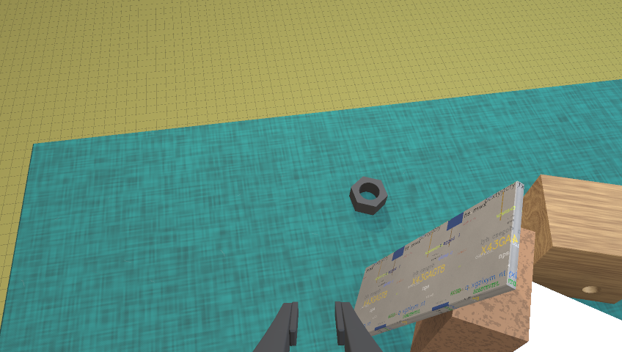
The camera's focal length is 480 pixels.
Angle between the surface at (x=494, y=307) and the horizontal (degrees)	0
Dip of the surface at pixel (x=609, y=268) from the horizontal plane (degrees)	90
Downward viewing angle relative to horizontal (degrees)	55
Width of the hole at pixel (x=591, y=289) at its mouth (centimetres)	1.5
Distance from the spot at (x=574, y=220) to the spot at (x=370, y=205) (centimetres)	17.3
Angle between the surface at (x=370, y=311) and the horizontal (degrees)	69
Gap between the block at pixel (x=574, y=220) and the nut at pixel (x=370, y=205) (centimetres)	11.8
